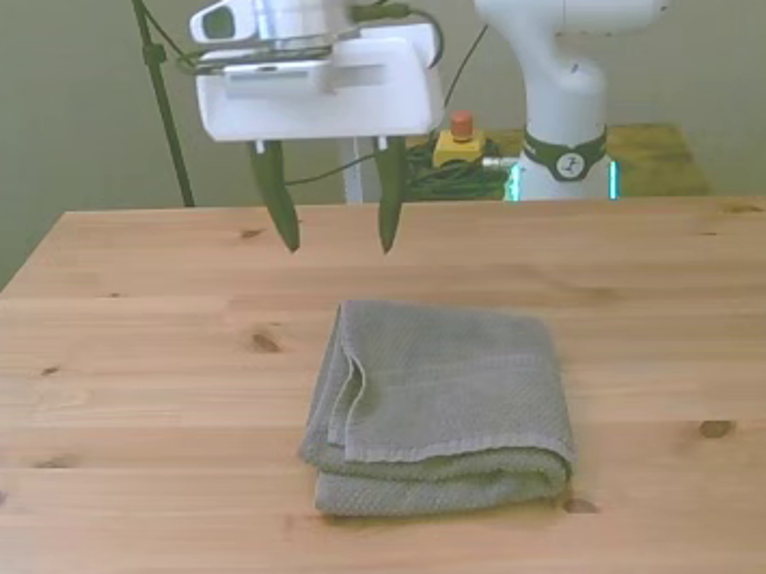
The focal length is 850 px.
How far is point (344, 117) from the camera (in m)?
0.659
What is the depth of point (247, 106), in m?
0.682
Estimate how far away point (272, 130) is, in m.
0.683
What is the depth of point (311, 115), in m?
0.667
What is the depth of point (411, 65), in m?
0.627
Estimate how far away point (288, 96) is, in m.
0.667
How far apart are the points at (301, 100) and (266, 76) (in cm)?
3.4
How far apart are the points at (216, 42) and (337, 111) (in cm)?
10.6
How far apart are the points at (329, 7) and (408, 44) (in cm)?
6.4
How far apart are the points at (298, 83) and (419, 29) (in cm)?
10.6
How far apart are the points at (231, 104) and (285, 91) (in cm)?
5.1
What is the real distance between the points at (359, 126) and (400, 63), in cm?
6.1
